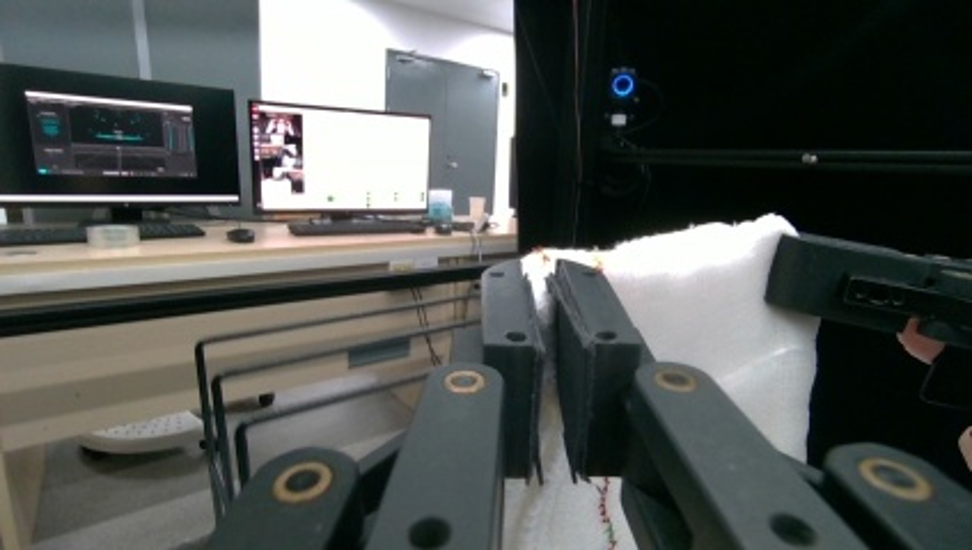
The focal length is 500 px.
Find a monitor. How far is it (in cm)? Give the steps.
Pixel: (338, 159)
Edges: (251, 159), (429, 159)
Apparent size = 429 − 251 = 178 px
True size ≈ 59.9 cm
Depth = focal length × true size ÷ apparent size = 500 × 59.9 ÷ 178 = 168.3 cm
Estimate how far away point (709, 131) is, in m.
1.26
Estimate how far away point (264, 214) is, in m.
1.62
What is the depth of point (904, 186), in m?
0.94
